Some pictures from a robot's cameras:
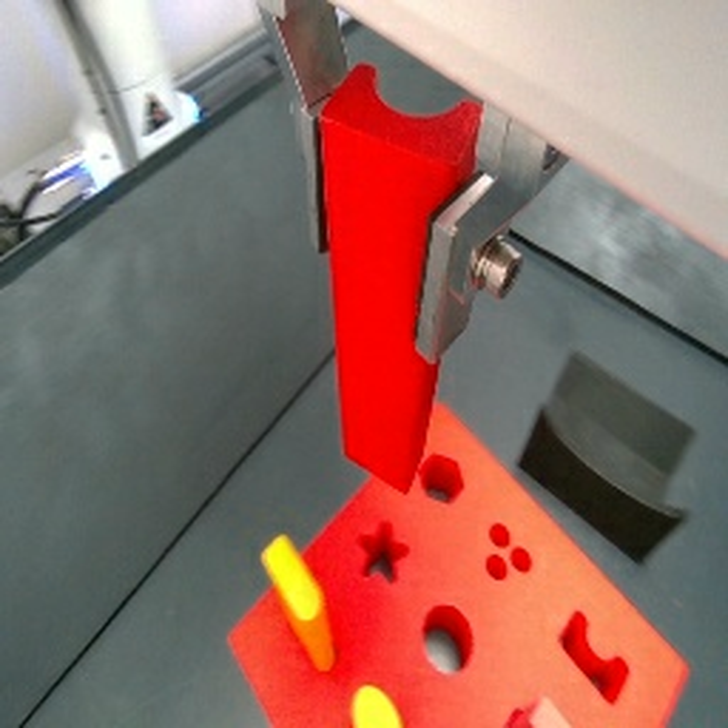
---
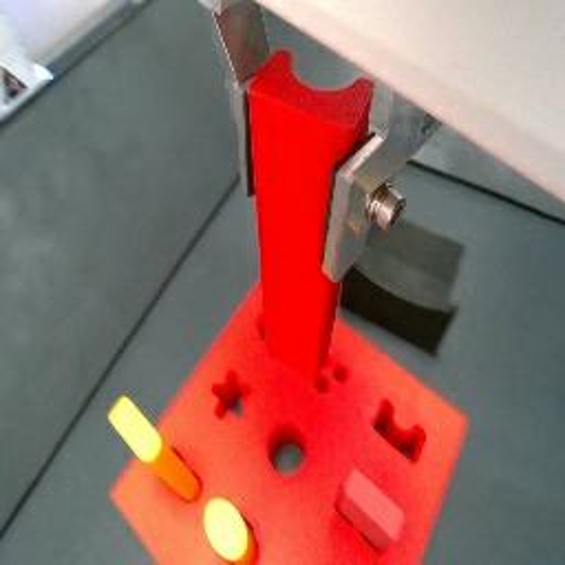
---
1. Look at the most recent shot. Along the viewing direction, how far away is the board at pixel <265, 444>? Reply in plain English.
Around 31.2 centimetres.
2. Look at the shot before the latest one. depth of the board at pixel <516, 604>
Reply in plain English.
Depth: 32.6 centimetres.
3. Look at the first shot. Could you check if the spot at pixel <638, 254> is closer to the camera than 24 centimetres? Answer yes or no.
no
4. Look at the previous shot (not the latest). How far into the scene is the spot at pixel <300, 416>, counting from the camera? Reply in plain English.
Maybe 46.8 centimetres.
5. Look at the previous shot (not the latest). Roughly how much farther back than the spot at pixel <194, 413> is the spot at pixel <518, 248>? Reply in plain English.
Roughly 16.9 centimetres.
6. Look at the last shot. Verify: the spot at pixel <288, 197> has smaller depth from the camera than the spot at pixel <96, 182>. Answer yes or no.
yes
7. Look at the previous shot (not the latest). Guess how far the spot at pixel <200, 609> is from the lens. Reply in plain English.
37.9 centimetres from the camera.
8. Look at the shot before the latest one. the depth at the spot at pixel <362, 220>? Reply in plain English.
Estimated at 14.2 centimetres.
